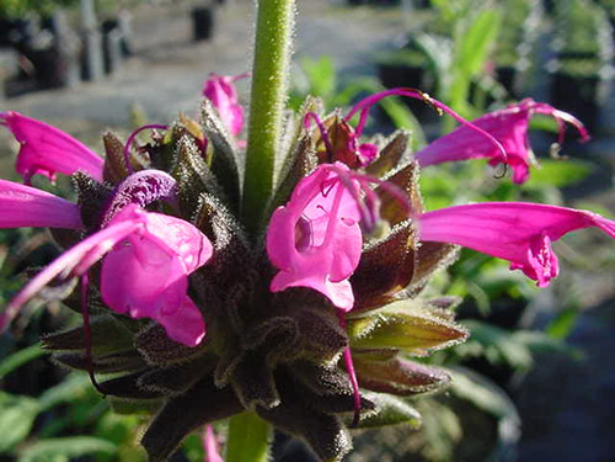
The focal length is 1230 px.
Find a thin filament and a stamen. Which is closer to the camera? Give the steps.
Thin filament: pixel (87, 332), depth ≈ 14.4 cm
Stamen: pixel (417, 96), depth ≈ 17.4 cm
Depths: 14.4 < 17.4
Closer to the camera: thin filament
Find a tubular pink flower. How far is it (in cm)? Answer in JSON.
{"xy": [503, 133], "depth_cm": 19.2}
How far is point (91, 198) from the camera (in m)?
0.161
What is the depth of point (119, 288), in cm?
13.8
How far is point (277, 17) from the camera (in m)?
0.162
